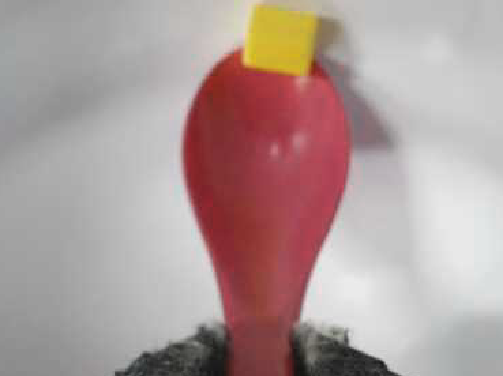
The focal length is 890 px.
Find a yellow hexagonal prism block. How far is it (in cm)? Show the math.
Pixel: (281, 38)
Endpoints: (275, 72), (286, 10)
Apparent span = √((286 − 275)² + (72 − 10)²) = 63 px
Real span ≈ 1.4 cm
Distance = focal length × real span ÷ apparent span = 890 × 1.4 ÷ 63 = 19.8 cm
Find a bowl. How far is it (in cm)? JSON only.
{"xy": [483, 213], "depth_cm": 20.3}
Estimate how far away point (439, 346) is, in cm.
21.2
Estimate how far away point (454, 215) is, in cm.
20.9
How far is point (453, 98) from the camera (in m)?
0.20
